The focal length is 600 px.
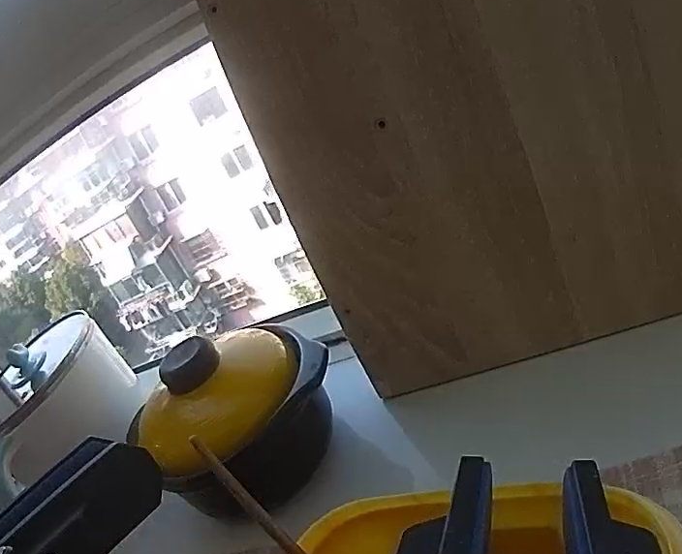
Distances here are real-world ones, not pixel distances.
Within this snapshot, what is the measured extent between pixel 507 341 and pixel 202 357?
23.1 centimetres

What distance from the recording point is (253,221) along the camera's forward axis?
1.934 ft

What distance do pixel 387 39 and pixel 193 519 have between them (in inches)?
15.96

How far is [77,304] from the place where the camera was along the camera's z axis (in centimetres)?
68.5

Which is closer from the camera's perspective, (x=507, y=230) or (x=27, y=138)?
(x=507, y=230)

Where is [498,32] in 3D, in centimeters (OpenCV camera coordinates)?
(9.1, -15.5, 34.4)

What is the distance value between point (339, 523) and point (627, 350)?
28.2cm

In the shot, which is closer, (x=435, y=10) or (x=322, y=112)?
(x=435, y=10)

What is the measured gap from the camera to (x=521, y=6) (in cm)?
33.3

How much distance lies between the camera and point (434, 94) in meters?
0.371

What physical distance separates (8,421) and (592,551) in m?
0.516

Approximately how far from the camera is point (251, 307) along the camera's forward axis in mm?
644

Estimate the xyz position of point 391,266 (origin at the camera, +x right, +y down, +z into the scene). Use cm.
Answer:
(3.7, -0.7, 43.1)

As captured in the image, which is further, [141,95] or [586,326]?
[141,95]

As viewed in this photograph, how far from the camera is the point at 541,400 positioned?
40.1 cm

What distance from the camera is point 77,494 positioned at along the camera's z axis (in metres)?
0.129

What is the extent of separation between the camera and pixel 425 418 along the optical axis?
0.444 m
